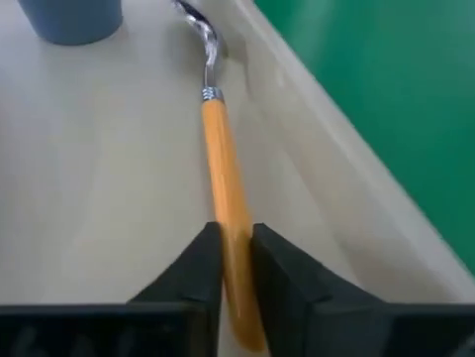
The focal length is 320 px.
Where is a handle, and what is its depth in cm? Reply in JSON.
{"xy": [235, 221], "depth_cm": 9.6}
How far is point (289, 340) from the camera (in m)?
0.070
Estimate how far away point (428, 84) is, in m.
0.163
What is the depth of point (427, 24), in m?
0.187
